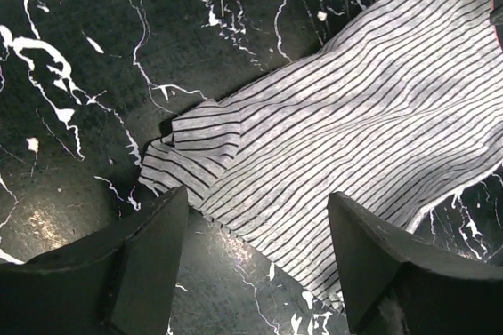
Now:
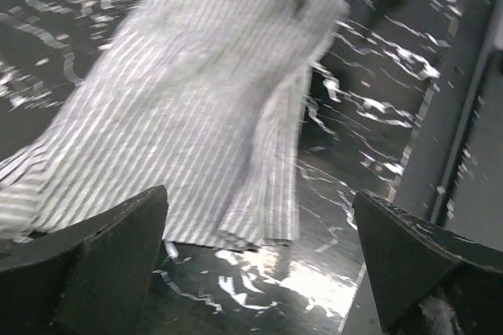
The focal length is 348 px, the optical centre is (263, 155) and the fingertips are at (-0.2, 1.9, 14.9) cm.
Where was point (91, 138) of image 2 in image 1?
[283, 140]
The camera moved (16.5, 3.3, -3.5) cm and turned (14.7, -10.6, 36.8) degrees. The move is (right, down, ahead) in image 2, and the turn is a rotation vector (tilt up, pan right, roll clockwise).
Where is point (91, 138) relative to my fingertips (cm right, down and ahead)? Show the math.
Same point in image 1: (283, 140)
Lens distortion: small
Corrected for the turn = (283, 140) rotated by (-14.7, 10.6, -36.8) degrees = (361, 195)
Parallax in x = 361 − 91 = 270 px
Pixels from centre = 361 − 263 = 98 px
Depth = (focal length × move right − pixels from centre × move ahead) / parallax = (348 × 16.5 − 98 × (-3.5)) / 270 = (5742 − (-343)) / 270 = 6085 / 270 = 22.5 cm
Right of the camera ≈ -11.3 cm
Down from the camera ≈ -1.1 cm
From the fingertips = (right, down, depth) − fingertips = (-11.3, -1.1, 22.5) − (-0.2, 1.9, 14.9) = (-11.1, -3.0, 7.6) cm
Is that point where the fingertips would close? no
